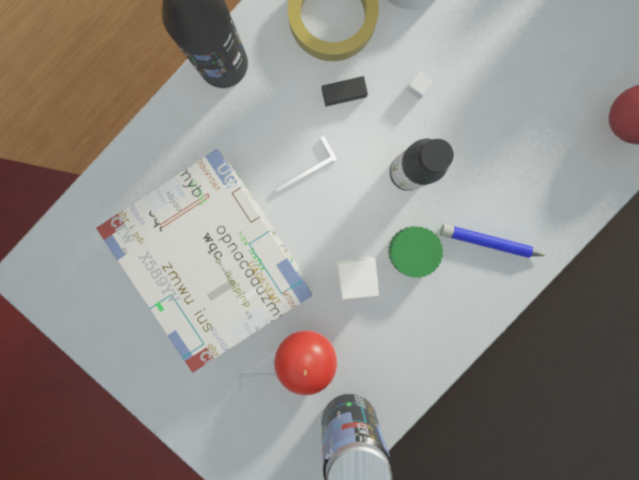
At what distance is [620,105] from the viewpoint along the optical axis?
1.826 ft

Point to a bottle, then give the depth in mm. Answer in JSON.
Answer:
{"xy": [202, 26], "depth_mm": 436}

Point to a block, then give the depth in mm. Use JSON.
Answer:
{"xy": [344, 91], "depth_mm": 579}

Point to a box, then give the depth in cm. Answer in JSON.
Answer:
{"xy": [205, 260], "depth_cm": 53.6}

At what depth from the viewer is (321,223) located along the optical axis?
600 mm

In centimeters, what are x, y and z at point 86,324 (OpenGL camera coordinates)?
(-28.2, -10.3, -60.2)

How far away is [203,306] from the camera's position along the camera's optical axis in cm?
53.7

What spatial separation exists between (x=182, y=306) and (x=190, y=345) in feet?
0.143

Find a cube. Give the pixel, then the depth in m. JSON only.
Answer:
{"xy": [357, 278], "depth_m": 0.561}

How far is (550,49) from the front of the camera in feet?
1.956

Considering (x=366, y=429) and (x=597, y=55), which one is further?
(x=597, y=55)

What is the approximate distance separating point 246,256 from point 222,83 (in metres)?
0.203

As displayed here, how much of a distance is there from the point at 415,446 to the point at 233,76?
841mm

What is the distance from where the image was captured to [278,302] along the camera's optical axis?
0.538 meters

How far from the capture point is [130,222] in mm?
534

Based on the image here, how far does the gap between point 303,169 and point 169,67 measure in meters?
0.850

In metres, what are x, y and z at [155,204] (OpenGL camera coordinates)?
(-0.176, 0.037, -0.534)

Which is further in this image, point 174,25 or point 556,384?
point 556,384

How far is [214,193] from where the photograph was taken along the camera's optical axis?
0.534 meters

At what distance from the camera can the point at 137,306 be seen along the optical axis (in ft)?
1.974

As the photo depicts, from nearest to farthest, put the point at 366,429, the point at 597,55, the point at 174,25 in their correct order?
the point at 174,25, the point at 366,429, the point at 597,55
